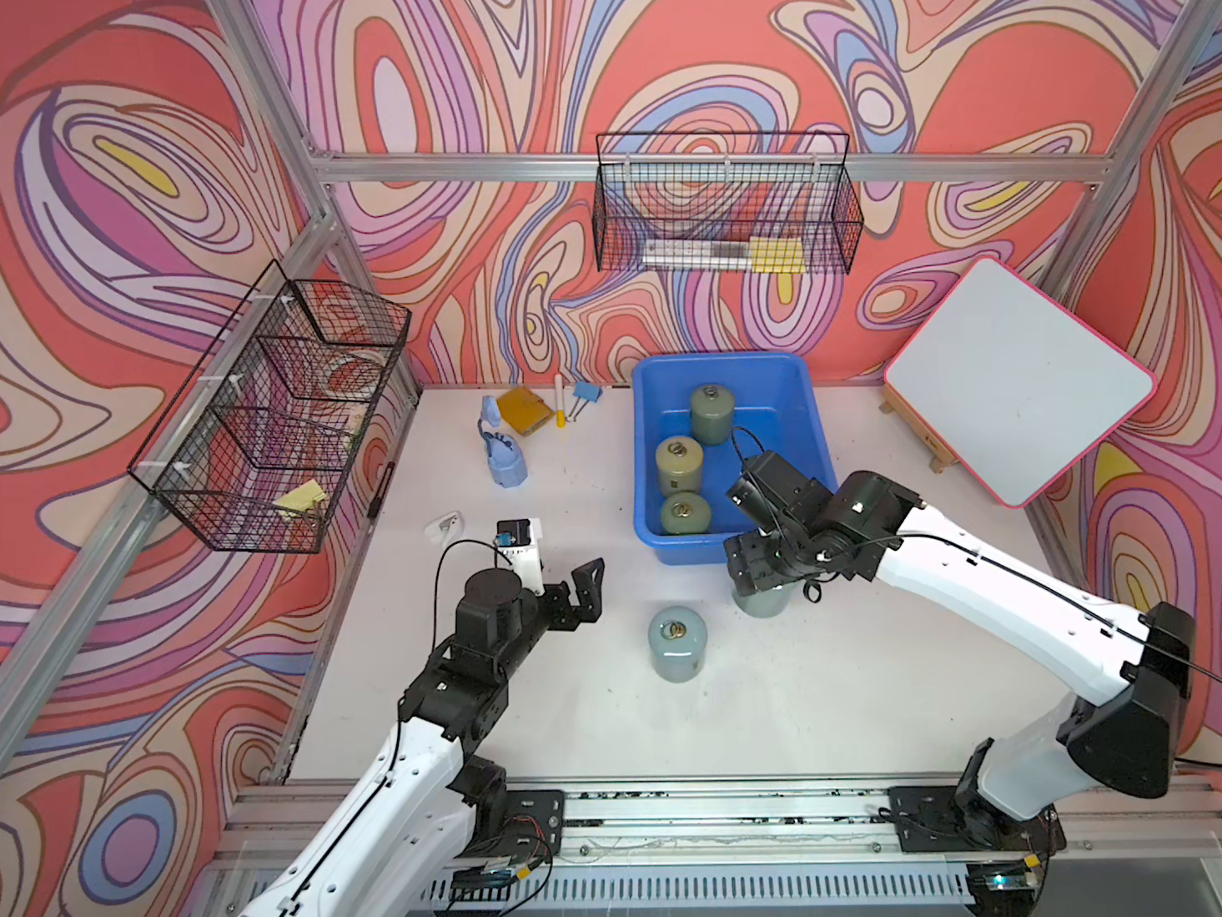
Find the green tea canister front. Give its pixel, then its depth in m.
(681, 511), 0.925 m
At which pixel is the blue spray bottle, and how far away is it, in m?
(505, 461), 1.023 m
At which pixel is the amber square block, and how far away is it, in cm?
(525, 410), 116.8 cm
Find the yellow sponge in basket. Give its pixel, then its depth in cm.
(308, 493), 72.7 cm
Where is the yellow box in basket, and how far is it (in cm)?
(768, 254), 83.6 cm
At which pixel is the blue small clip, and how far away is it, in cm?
(585, 392), 121.8 cm
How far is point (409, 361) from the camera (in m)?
1.213
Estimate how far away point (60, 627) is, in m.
0.524
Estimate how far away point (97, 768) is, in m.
0.590
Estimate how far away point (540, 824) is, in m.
0.741
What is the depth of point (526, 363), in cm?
122.0
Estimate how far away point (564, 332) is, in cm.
116.6
